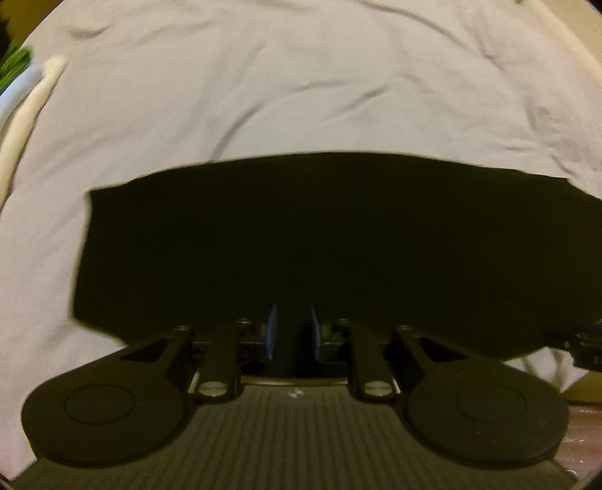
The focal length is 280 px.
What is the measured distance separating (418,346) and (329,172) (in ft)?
0.573

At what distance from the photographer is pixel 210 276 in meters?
0.190

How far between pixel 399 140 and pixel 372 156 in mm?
69

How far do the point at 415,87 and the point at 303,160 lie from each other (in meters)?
0.251

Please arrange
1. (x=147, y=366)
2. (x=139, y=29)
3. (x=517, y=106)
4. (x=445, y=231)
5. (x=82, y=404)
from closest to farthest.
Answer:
(x=82, y=404)
(x=147, y=366)
(x=445, y=231)
(x=139, y=29)
(x=517, y=106)

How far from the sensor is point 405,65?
35.1 centimetres

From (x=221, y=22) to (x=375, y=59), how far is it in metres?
0.240

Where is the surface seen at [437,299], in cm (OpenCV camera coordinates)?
(11.1, 4.3, 20.4)

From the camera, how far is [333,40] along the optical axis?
0.335 metres

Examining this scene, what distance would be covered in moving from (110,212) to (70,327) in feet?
0.342

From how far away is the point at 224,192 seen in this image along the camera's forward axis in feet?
0.695

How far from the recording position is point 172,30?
0.965 ft

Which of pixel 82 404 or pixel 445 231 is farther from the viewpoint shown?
pixel 445 231

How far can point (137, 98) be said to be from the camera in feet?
0.828

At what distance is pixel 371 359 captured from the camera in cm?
7.7

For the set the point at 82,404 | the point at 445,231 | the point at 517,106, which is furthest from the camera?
the point at 517,106

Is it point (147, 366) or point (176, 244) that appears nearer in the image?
point (147, 366)

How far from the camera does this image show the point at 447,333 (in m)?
0.194

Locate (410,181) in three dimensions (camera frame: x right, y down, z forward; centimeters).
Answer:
(10.1, -5.8, 23.6)

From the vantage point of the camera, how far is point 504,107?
14.76 inches

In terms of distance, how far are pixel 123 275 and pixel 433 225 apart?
25.6 centimetres

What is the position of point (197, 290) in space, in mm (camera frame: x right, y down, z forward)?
(-71, 31, 185)

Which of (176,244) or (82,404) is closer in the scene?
(82,404)
